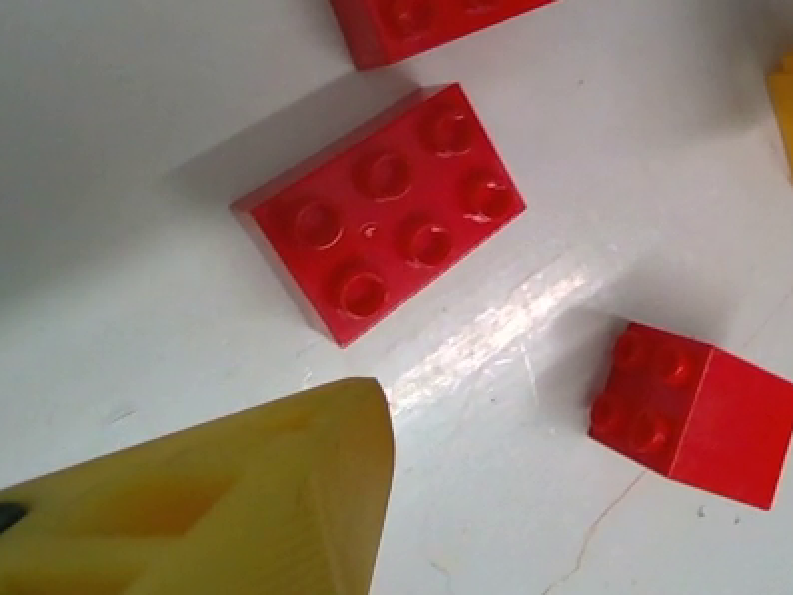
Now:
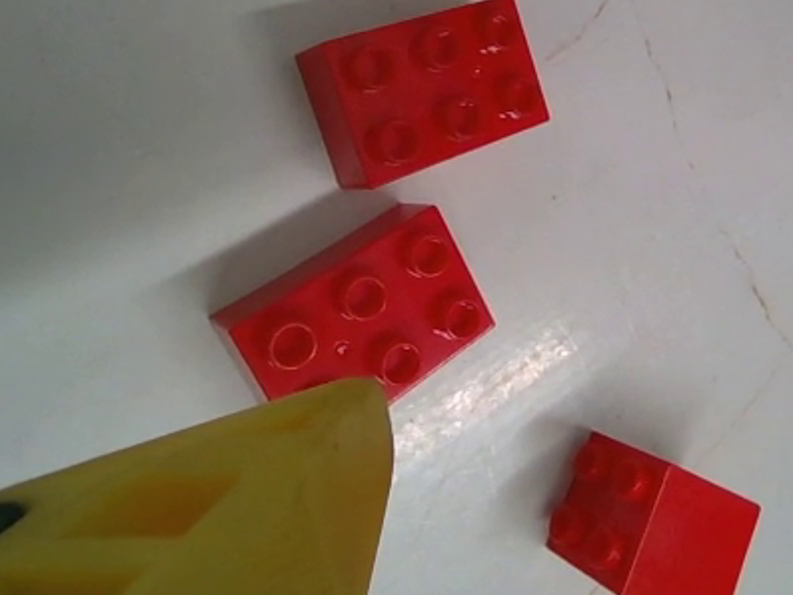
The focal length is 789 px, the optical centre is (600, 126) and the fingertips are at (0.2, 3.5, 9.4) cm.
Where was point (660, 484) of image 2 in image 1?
[702, 369]
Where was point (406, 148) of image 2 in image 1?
[424, 21]
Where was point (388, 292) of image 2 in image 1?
[413, 172]
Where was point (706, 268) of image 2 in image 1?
[739, 156]
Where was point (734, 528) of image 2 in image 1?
[779, 409]
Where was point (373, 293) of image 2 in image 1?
[398, 173]
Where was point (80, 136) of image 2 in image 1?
[79, 16]
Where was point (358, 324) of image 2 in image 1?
[385, 205]
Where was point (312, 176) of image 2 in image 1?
[327, 58]
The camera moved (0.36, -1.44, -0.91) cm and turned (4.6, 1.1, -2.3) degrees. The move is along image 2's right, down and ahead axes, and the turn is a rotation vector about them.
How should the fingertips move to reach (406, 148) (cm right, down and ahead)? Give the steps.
Same point in image 1: (424, 21)
Lens distortion: small
Corrected for the turn = (424, 21) rotated by (-4.6, -1.1, 2.3) degrees = (413, 77)
Shift in y = 77 - 148 = -71 px
Pixels from centre = 77 - 126 = -49 px
Depth = (focal length * move down - pixels from centre * move ahead) / shift = (789 * (-1.44) - (-49) * (-0.91)) / (-71) = (-1136.16 - 44.59) / (-71) = -1180.75 / (-71) = 16.6 cm
Right of the camera = (x - centre x) * depth / focal length = (406 - 600) * 16.6 / 789 = -4.1 cm
Down from the camera = (y - centre y) * depth / focal length = (148 - 126) * 16.6 / 789 = 0.5 cm
Offset = (right, down, depth) - fingertips = (-4.1, 0.5, 16.6) - (0.2, 3.5, 9.4) = (-4.3, -3.0, 7.2) cm
Would closing now pinch that exact spot? no
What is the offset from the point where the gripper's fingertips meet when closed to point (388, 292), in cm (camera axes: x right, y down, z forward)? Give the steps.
Same point in image 1: (413, 172)
Lens distortion: small
Corrected for the turn = (413, 172) rotated by (-4.6, -1.1, 2.3) degrees = (392, 228)
Shift in y = 228 - 292 = -64 px
Pixels from centre = 228 - 126 = 102 px
Depth = (focal length * move down - pixels from centre * move ahead) / shift = (789 * (-1.44) - 102 * (-0.91)) / (-64) = (-1136.16 - (-92.82)) / (-64) = -1043.34 / (-64) = 16.3 cm
Right of the camera = (x - centre x) * depth / focal length = (388 - 600) * 16.3 / 789 = -4.4 cm
Down from the camera = (y - centre y) * depth / focal length = (292 - 126) * 16.3 / 789 = 3.4 cm
Offset = (right, down, depth) - fingertips = (-4.4, 3.4, 16.3) - (0.2, 3.5, 9.4) = (-4.6, -0.1, 6.9) cm
Would closing now pinch that exact spot? no
